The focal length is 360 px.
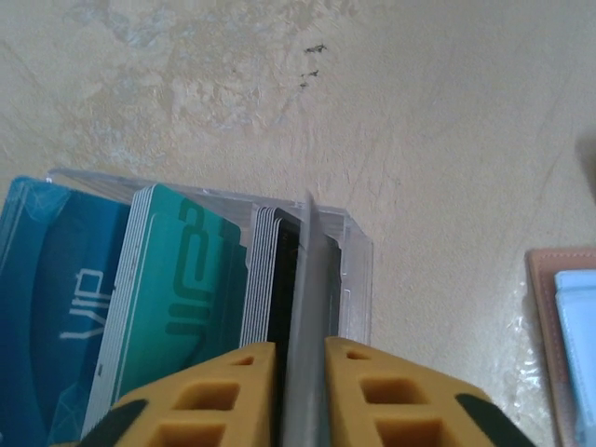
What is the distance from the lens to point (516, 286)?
0.555 feet

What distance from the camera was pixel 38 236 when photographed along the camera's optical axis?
0.103 m

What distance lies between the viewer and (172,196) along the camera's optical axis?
0.381 ft

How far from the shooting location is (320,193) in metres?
0.181

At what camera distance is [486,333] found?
16.4 cm

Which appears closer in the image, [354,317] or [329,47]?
[354,317]

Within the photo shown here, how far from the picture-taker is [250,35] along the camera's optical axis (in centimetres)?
20.7

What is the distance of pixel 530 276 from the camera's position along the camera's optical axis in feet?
0.560

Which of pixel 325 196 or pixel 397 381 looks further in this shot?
pixel 325 196

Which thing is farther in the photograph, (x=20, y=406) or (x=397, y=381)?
(x=20, y=406)

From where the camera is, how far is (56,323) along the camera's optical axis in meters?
0.102

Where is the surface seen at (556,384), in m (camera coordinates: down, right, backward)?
(0.071, 0.115, -0.157)

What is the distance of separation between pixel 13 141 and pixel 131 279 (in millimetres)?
145

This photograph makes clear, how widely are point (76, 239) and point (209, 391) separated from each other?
2.65 inches

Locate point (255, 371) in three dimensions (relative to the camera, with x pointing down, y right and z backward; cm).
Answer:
(3.0, -0.8, -7.3)

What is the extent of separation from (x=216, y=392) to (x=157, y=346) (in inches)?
1.72

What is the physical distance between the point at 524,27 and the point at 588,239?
0.127 meters

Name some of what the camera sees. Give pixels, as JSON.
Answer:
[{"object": "grey credit card", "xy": [308, 307]}]
